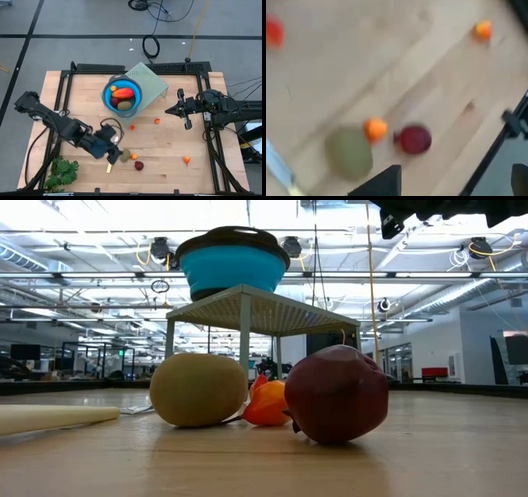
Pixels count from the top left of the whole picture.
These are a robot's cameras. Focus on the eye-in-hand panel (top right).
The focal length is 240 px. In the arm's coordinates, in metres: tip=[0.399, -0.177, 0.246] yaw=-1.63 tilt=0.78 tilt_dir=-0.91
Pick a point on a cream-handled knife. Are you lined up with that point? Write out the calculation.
Cream-handled knife: pixel (267, 153)
Spot straight below the gripper: (326, 165)
Gap right in the picture ≈ -0.064 m
Gap up in the picture ≈ 0.014 m
Picture right, in the arm's axes = (cos(yaw), sin(yaw)) = (cos(-1.63), sin(-1.63)) = (-0.059, -0.998)
Picture up, in the arm's axes = (-sin(yaw), cos(yaw)) = (0.998, -0.059)
Move = gap right * picture right + gap up * picture up = -0.064 * (-0.059, -0.998) + 0.014 * (0.998, -0.059) = (0.018, 0.063) m
Target = tip + move = (0.399, -0.177) + (0.018, 0.063) = (0.417, -0.114) m
Length of the move = sqrt(0.018^2 + 0.063^2) = 0.066 m
Lined up (within 0.02 m)? 0.066 >= 0.02, so no
